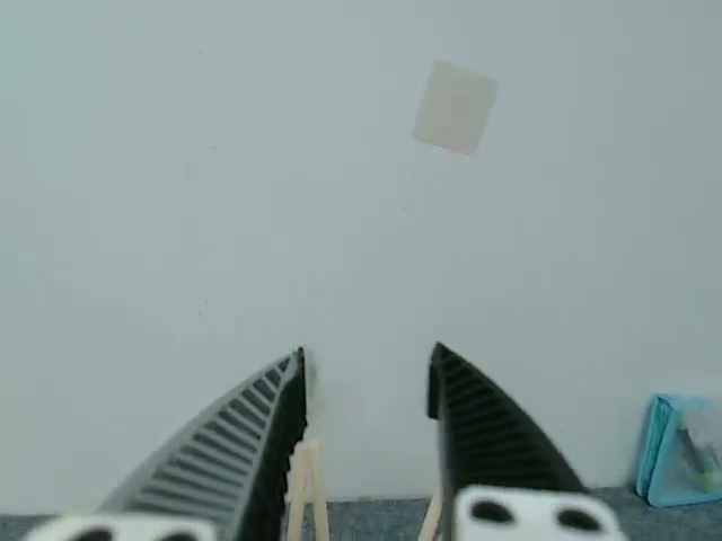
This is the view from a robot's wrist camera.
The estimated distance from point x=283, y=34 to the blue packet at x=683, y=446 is 21.6 inches.
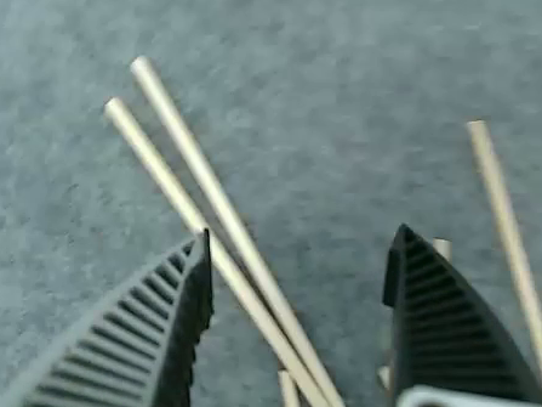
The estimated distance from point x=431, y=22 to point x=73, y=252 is 7.5 inches.
